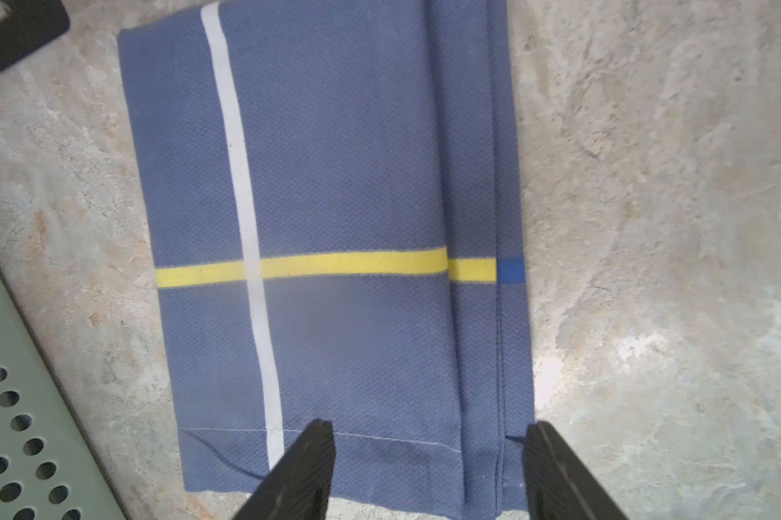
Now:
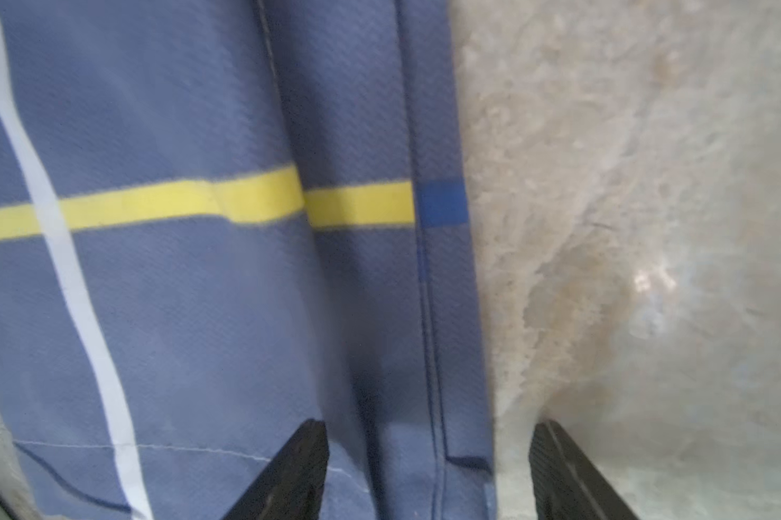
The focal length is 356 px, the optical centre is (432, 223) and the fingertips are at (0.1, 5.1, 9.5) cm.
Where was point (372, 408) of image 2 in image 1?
[462, 400]
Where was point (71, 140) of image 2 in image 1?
[283, 223]
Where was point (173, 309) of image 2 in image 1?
[328, 332]
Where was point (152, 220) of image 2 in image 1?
[325, 275]
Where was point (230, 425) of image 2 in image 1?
[357, 414]
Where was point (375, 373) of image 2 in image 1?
[461, 375]
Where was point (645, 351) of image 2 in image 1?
[630, 364]
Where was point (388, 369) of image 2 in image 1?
[472, 372]
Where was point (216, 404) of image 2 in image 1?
[346, 398]
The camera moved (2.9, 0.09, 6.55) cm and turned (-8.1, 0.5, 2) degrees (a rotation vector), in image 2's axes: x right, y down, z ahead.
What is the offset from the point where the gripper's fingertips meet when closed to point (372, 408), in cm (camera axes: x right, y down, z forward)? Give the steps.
Match in image 1: (462, 400)
Lens distortion: small
Without the rotation = (462, 400) rotated by (8.1, -0.5, -2) degrees = (462, 340)
Parallax in x = 462 - 372 = 90 px
Pixels from centre = 462 - 432 = 30 px
Depth = (focal length · move right - pixels from centre · move ahead) / parallax = (356 · 2.9 - 30 · 6.55) / 90 = (1032.4 - 196.5) / 90 = 835.9 / 90 = 9.3 cm
Right of the camera ≈ -1.5 cm
Down from the camera ≈ 4.5 cm
From the fingertips = (right, down, depth) - fingertips = (-1.5, 4.5, 9.3) - (0.1, 5.1, 9.5) = (-1.6, -0.6, -0.2) cm
Is that point where the fingertips would close? yes
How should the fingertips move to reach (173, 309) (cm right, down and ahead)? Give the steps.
Match in image 1: (328, 332)
Lens distortion: small
Without the rotation = (328, 332) rotated by (8.1, -0.5, -2) degrees = (331, 283)
Parallax in x = 331 - 173 = 158 px
Pixels from centre = 331 - 432 = -101 px
Depth = (focal length · move right - pixels from centre · move ahead) / parallax = (356 · 2.9 - (-101) · 6.55) / 158 = (1032.4 - (-661.55)) / 158 = 1693.95 / 158 = 10.7 cm
Right of the camera ≈ -7.8 cm
Down from the camera ≈ 2.4 cm
From the fingertips = (right, down, depth) - fingertips = (-7.8, 2.4, 10.7) - (0.1, 5.1, 9.5) = (-7.9, -2.7, 1.2) cm
Is that point where the fingertips would close? no
